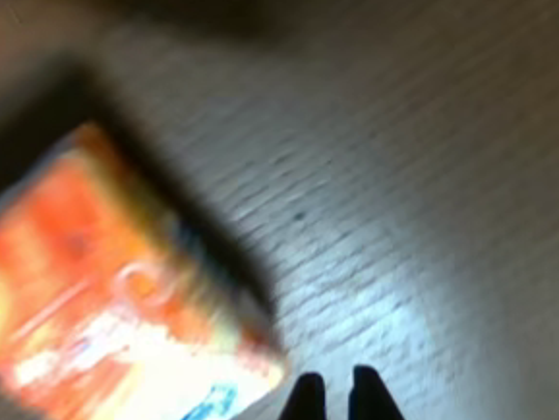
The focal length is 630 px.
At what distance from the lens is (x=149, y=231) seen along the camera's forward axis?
148 millimetres

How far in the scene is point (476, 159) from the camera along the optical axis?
162 mm

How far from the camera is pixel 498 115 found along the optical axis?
15.7 cm

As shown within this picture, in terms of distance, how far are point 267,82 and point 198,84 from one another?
0.055 feet

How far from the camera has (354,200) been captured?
0.164 m

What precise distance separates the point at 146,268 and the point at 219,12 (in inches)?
2.40

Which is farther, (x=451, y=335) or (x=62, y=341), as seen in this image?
(x=451, y=335)

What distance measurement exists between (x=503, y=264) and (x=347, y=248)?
0.045 m

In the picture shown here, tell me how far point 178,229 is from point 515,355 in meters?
0.106

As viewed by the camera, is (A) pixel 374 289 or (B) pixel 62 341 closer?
(B) pixel 62 341

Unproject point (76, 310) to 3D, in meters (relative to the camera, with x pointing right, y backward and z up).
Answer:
(-0.044, -0.141, -0.022)

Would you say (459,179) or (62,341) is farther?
(459,179)

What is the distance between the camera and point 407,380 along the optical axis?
186 millimetres

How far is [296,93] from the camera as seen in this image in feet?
0.505

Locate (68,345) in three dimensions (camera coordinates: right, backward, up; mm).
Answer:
(-46, -142, -30)

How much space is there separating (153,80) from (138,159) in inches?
0.80

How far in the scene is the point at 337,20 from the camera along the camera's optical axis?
5.81 inches

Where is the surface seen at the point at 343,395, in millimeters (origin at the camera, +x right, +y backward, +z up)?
(19, -187, -55)

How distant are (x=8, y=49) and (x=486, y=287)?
0.138 m

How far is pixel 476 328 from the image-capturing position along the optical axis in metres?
0.181

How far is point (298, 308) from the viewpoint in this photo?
17.6cm
